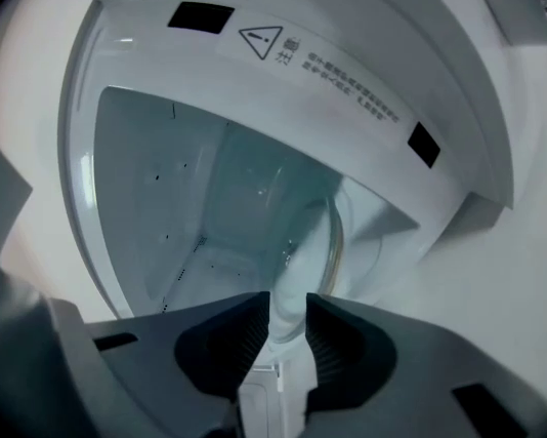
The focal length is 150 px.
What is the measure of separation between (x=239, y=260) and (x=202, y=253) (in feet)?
0.30

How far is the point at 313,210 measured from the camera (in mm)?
227

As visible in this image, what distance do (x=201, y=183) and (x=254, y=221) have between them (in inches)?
5.61

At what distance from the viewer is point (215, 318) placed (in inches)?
2.53

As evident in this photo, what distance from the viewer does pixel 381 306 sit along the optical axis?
121 millimetres

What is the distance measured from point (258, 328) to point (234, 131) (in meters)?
0.29

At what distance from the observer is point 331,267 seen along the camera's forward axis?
0.16m

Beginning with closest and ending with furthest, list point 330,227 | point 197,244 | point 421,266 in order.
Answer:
point 421,266 → point 330,227 → point 197,244

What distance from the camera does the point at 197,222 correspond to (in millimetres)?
313

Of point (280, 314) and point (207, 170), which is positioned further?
point (207, 170)

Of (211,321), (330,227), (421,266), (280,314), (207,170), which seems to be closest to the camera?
(211,321)

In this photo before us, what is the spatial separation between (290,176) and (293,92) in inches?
10.38

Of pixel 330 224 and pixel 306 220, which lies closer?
pixel 330 224

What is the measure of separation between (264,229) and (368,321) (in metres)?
0.31

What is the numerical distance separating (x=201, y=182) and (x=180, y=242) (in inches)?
4.67

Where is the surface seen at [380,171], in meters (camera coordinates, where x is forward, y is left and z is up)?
(0.056, -0.046, 0.020)

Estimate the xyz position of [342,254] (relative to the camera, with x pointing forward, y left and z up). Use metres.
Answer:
(0.145, -0.069, -0.037)

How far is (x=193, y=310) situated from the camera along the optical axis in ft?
0.22

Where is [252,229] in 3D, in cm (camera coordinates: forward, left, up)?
(36.4, 5.0, -2.4)

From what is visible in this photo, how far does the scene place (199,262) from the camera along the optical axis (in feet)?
1.05

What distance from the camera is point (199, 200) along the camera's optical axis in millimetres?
286

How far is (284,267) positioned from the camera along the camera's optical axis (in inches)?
10.47

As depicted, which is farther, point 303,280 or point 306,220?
point 306,220
